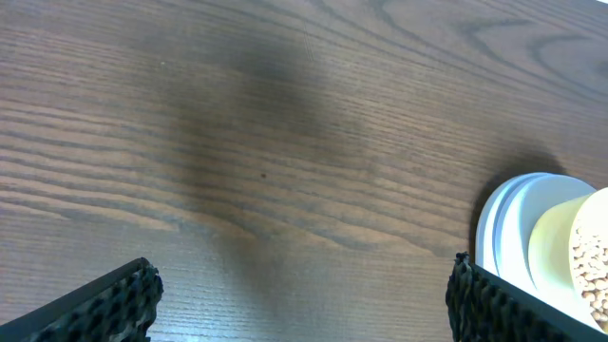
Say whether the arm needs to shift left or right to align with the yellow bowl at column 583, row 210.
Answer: right
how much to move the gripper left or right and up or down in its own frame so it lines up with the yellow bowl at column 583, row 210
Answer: 206 mm right, 53 mm down
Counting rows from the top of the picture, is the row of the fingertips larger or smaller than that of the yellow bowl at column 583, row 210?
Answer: larger
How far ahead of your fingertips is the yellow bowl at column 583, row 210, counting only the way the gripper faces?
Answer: around 120 mm
